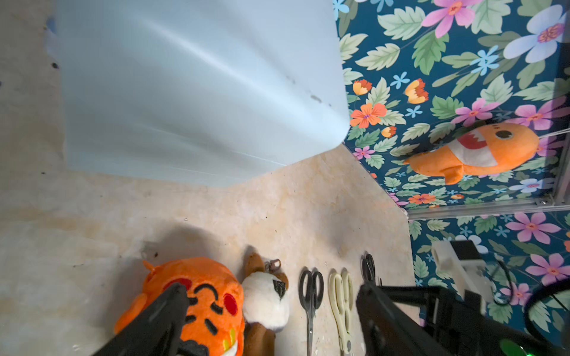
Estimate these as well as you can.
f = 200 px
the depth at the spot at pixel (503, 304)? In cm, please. ~63.8 centimeters
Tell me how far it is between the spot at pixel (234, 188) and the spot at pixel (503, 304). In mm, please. ~947 millimeters
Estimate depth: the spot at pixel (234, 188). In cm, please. ~25.7 centimeters
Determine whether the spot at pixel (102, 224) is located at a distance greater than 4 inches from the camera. Yes
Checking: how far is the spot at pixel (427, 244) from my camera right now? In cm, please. ~80.6 centimeters
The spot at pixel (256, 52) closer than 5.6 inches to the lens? Yes
